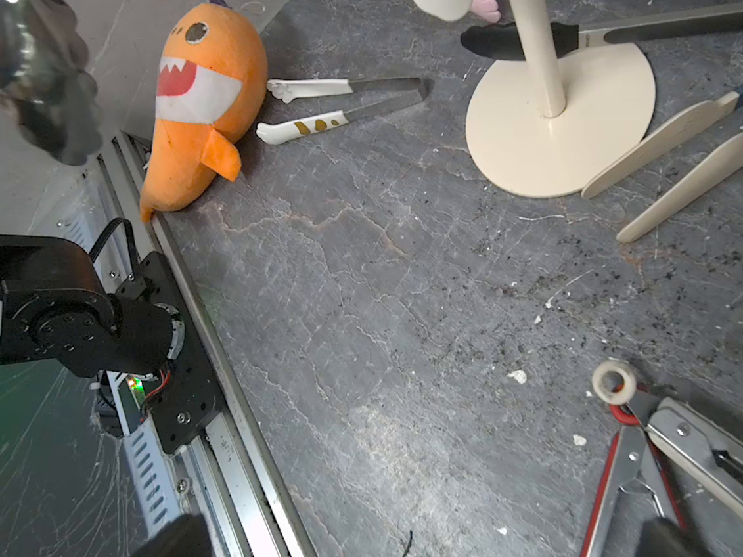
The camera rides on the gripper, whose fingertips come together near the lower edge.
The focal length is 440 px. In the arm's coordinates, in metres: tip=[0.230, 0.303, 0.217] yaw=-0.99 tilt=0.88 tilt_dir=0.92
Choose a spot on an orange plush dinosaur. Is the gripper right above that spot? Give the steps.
Orange plush dinosaur: at (212, 70)
Spot straight below the gripper: (550, 484)
Gap right in the image ≈ -0.268 m
Gap up in the image ≈ 0.323 m
Image right, in the arm's axes = (cos(yaw), sin(yaw)) = (cos(-0.99), sin(-0.99)) = (0.549, -0.836)
Image up, in the arm's axes = (-sin(yaw), cos(yaw)) = (0.836, 0.549)
Move = gap right × image right + gap up × image up = -0.268 × (0.549, -0.836) + 0.323 × (0.836, 0.549) = (0.123, 0.401) m
New position = tip + move = (0.230, 0.303) + (0.123, 0.401) = (0.353, 0.704) m
Distance to move = √(0.123² + 0.401²) = 0.419 m
Lined up (within 0.02 m)? 0.419 ≥ 0.02, so no
